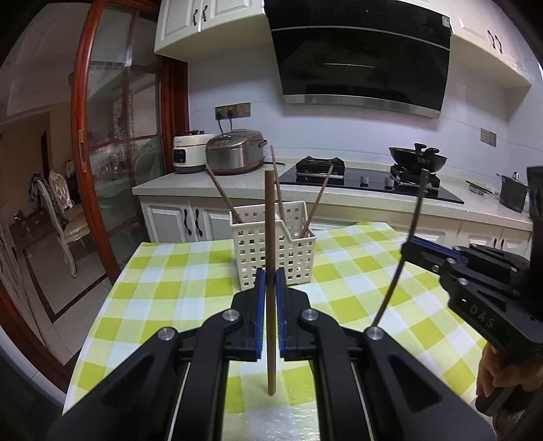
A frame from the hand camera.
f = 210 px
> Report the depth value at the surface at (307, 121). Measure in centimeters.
110.9 cm
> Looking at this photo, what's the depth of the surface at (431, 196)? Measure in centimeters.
62.7 cm
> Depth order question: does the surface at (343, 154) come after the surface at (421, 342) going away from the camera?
Yes
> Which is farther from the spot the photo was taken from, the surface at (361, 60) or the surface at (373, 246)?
The surface at (361, 60)
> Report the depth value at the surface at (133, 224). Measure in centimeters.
113.7 cm
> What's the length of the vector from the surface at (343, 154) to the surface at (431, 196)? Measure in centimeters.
61.4 cm
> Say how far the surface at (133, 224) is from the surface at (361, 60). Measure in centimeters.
158.8 cm
